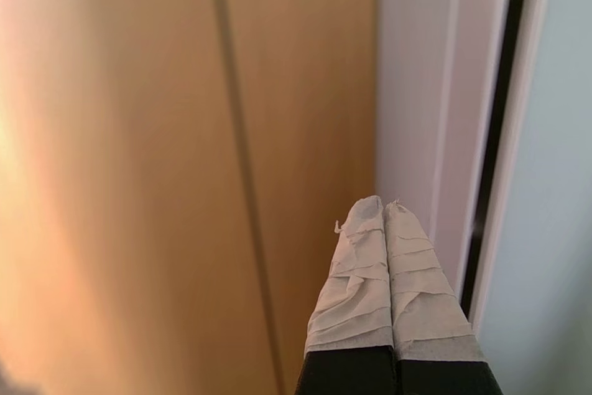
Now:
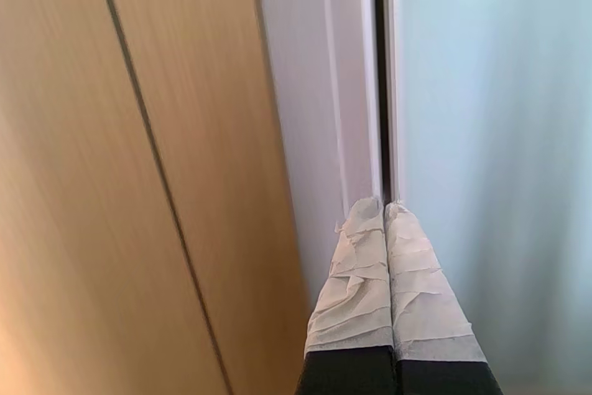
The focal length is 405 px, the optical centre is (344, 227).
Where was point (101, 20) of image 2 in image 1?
[198, 16]
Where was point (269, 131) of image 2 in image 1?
[354, 156]
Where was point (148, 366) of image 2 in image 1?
[197, 347]
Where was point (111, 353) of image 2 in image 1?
[166, 328]
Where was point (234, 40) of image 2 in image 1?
[333, 55]
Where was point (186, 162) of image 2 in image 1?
[262, 172]
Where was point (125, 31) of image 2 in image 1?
[221, 30]
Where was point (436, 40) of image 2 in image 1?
[564, 69]
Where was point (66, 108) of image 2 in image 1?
[153, 100]
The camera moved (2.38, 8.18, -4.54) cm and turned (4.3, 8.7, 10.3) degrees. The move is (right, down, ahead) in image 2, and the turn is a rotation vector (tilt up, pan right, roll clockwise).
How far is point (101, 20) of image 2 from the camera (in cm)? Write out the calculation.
Match in image 1: (198, 16)
Lens distortion: small
Corrected for the turn = (198, 16) rotated by (-4.3, -8.7, -10.3) degrees = (95, 75)
Shift in y = 75 - 20 = 55 px
Pixels from centre = 75 - 227 = -152 px
Depth = (focal length * move down - pixels from centre * move ahead) / shift = (405 * 8.18 - (-152) * (-4.54)) / 55 = (3312.9 - 690.08) / 55 = 2622.82 / 55 = 47.7 cm
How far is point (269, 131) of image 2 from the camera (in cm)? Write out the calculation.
Match in image 1: (354, 156)
Lens distortion: small
Corrected for the turn = (354, 156) rotated by (-4.3, -8.7, -10.3) degrees = (283, 191)
Shift in y = 191 - 131 = 60 px
Pixels from centre = 191 - 227 = -36 px
Depth = (focal length * move down - pixels from centre * move ahead) / shift = (405 * 8.18 - (-36) * (-4.54)) / 60 = (3312.9 - 163.44) / 60 = 3149.46 / 60 = 52.5 cm
